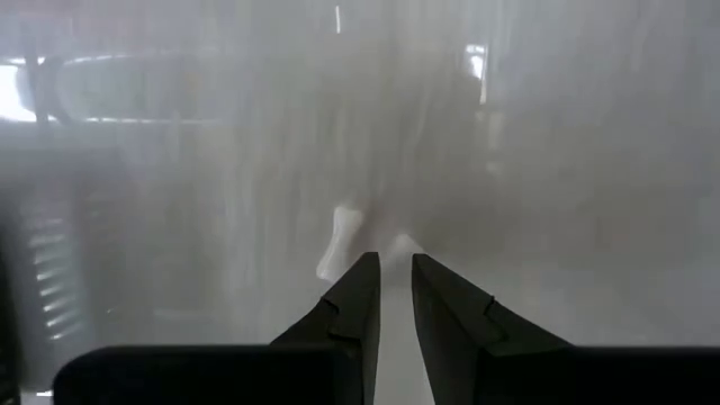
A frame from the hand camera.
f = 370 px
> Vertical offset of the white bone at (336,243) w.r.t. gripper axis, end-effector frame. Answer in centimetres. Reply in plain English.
On the wrist cam picture, the white bone at (336,243) is away from where the fingers aim, vertically, by 0.4 centimeters up.
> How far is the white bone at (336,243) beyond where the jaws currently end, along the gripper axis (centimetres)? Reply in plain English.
Depth-wise, along the approach, the white bone at (336,243) lies in front of the fingers by 0.9 centimeters.
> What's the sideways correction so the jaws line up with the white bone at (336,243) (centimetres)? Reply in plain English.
The left/right gap between the gripper fingers and the white bone at (336,243) measures 1.9 centimeters left.
